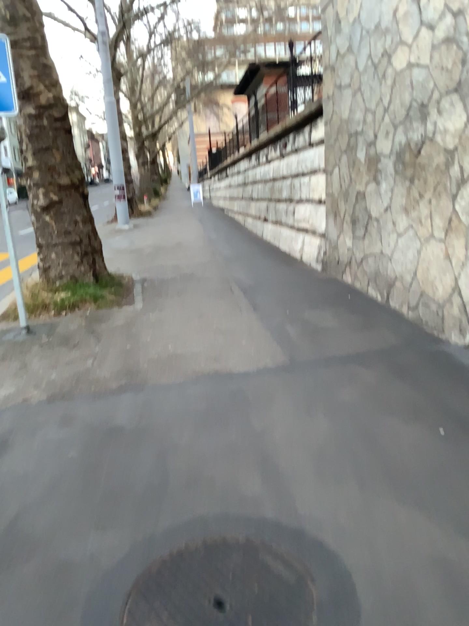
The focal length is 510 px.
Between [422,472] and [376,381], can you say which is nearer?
[422,472]

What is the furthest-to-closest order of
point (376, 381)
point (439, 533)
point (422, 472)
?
point (376, 381)
point (422, 472)
point (439, 533)

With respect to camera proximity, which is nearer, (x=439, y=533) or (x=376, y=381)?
(x=439, y=533)

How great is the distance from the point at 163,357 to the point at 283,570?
279 centimetres

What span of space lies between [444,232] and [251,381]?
2.03 m

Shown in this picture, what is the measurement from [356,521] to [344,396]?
129 cm

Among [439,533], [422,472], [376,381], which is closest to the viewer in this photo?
[439,533]

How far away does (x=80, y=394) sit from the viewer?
3.95 meters

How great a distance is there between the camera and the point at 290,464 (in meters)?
2.69

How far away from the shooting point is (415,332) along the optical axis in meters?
4.58

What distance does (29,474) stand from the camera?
2.84 metres

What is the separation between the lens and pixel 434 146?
4.14 metres

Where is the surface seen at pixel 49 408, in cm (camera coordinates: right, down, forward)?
(-134, 74, 371)

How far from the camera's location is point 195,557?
209 cm

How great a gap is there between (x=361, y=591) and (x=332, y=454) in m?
0.94

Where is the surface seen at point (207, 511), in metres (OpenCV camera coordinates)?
(-0.12, 0.95, 2.38)

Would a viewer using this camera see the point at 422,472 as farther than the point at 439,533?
Yes

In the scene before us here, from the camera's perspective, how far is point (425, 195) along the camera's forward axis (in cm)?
429

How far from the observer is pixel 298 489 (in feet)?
8.14

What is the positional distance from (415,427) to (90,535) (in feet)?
6.06

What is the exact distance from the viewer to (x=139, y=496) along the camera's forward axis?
254 cm

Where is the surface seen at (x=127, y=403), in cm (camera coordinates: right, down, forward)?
(-76, 70, 367)

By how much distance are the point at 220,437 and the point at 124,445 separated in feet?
1.87
